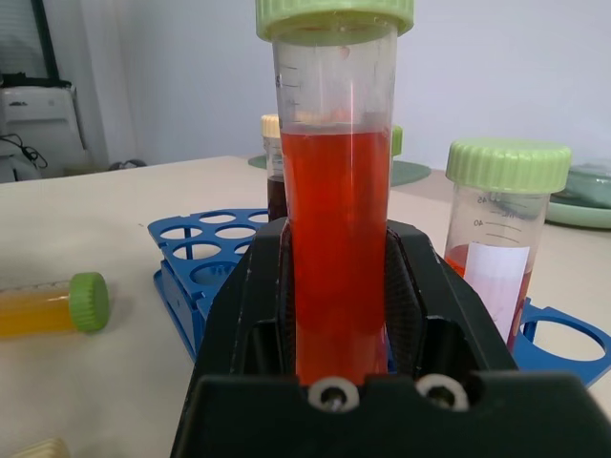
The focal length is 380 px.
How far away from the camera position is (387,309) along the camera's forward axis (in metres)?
0.096

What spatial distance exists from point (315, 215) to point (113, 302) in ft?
0.712

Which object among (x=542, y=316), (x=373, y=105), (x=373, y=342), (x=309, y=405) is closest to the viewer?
(x=309, y=405)

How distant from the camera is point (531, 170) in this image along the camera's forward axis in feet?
0.330

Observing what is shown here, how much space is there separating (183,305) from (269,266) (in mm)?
133

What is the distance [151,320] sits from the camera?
0.761 feet

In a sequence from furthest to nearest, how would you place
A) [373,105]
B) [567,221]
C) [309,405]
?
[567,221], [373,105], [309,405]

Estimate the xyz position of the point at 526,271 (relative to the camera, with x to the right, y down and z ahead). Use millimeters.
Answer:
(71, 14, 118)

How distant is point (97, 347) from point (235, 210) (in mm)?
132

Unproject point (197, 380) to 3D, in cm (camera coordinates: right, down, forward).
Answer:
(-1.8, 2.6, 6.4)

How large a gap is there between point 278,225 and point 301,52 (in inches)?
1.57

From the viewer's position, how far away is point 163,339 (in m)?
0.214

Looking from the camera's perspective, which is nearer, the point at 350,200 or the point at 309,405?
the point at 309,405

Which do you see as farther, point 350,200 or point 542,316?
point 542,316

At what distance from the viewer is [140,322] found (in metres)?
0.230

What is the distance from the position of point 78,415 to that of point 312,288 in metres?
0.141

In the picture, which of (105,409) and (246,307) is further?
(105,409)

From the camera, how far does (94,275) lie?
0.223m

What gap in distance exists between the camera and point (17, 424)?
0.159 m

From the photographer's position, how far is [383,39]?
7.4cm

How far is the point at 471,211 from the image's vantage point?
0.111 m

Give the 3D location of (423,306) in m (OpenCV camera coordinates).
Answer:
(0.022, 0.014, 0.068)

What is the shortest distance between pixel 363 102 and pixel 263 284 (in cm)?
4.2
